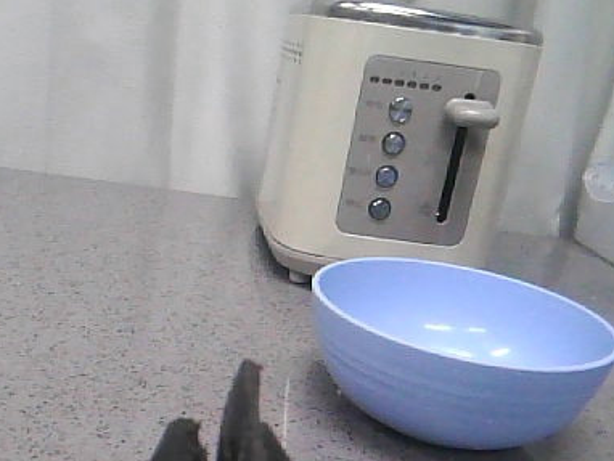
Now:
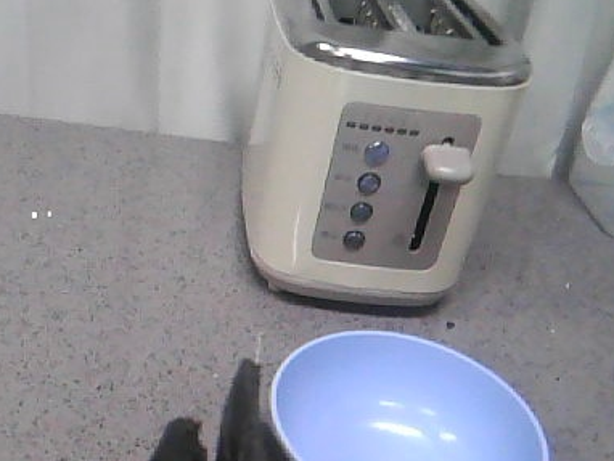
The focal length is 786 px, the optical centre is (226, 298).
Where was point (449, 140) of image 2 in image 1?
[471, 96]
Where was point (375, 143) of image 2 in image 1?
[398, 99]
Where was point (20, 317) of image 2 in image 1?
[34, 280]
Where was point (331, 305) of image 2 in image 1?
hidden
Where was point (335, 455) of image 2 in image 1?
hidden
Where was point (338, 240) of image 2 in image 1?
[363, 209]
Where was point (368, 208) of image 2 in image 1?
[394, 171]
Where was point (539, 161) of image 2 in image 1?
[543, 219]
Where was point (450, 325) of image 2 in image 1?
hidden
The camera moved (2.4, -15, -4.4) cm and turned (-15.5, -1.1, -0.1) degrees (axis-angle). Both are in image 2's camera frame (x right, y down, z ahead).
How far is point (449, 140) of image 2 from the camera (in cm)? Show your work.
Match in image 1: (471, 96)
Lens distortion: small
Corrected for the turn = (471, 96) rotated by (15.5, 1.1, 0.1) degrees = (518, -156)
Shift in y = -156 - 140 = -296 px
Pixels from centre = -156 - 298 = -454 px
Depth = (focal length · move down - pixels from centre · move ahead) / shift = (786 · (-15) - (-454) · (-4.4)) / (-296) = (-11790 - 1997.6) / (-296) = -13787.6 / (-296) = 46.6 cm
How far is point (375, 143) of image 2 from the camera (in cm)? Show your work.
Match in image 1: (398, 99)
Lens distortion: small
Corrected for the turn = (398, 99) rotated by (15.5, 1.1, 0.1) degrees = (436, -152)
Shift in y = -152 - 143 = -295 px
Pixels from centre = -152 - 298 = -450 px
Depth = (focal length · move down - pixels from centre · move ahead) / shift = (786 · (-15) - (-450) · (-4.4)) / (-295) = (-11790 - 1980) / (-295) = -13770 / (-295) = 46.7 cm
